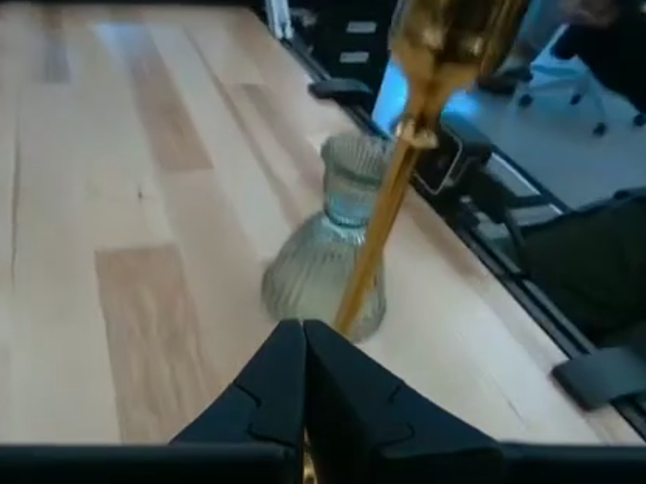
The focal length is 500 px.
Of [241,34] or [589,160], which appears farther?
[589,160]

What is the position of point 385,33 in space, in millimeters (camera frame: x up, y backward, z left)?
(312, -779, -91)

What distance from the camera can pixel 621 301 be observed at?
775 millimetres

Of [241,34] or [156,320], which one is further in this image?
[241,34]

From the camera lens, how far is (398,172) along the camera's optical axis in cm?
12.4

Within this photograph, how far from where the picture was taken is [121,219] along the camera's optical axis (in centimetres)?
30.8

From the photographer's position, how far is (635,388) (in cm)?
27.8

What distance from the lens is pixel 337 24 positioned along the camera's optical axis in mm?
741

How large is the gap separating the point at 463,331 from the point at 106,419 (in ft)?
0.65

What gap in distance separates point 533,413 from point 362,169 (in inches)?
5.92

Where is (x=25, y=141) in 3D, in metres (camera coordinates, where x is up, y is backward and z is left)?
(0.075, -0.351, 0.221)

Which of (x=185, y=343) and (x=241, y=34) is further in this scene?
(x=241, y=34)

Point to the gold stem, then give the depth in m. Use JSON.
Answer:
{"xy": [379, 239], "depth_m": 0.139}

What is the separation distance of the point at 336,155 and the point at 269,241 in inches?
4.16

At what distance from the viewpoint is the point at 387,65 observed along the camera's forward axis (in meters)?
0.81

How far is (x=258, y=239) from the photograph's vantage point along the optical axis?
32.0 cm

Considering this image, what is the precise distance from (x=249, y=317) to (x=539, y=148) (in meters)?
2.37

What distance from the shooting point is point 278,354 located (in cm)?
8.5
